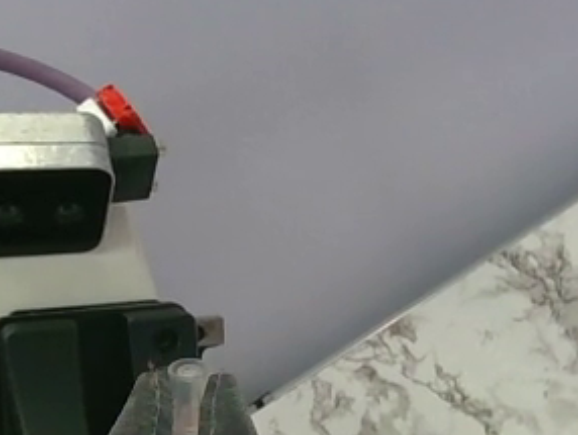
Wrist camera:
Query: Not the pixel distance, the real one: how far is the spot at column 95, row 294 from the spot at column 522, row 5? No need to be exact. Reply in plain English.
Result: approx 60 cm
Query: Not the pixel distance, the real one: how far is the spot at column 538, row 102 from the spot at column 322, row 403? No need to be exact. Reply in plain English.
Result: approx 35 cm
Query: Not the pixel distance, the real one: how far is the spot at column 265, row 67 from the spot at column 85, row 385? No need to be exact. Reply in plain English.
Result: approx 50 cm
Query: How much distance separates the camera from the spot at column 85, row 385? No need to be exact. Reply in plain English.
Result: 22 cm or so.
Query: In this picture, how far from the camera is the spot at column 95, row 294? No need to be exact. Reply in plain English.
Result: About 24 cm.
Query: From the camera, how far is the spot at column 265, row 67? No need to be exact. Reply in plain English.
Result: 68 cm.
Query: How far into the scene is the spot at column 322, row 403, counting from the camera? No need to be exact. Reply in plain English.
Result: Depth: 70 cm.
